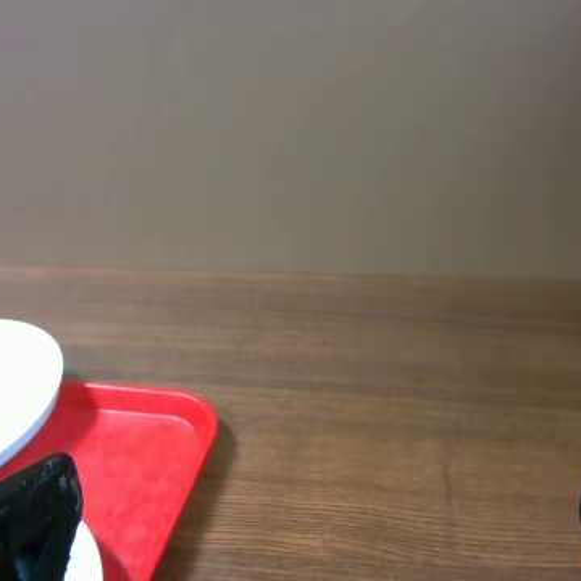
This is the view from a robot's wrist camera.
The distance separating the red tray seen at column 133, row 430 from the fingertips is 32 centimetres.
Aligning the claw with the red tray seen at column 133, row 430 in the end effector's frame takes 14 centimetres left and 18 centimetres down.
